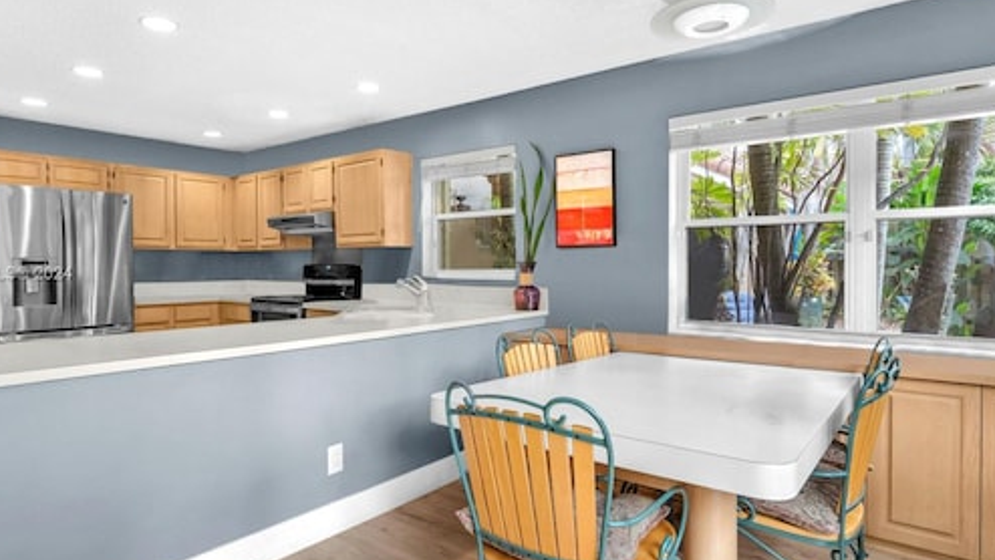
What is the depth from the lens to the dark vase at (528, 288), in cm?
393.4
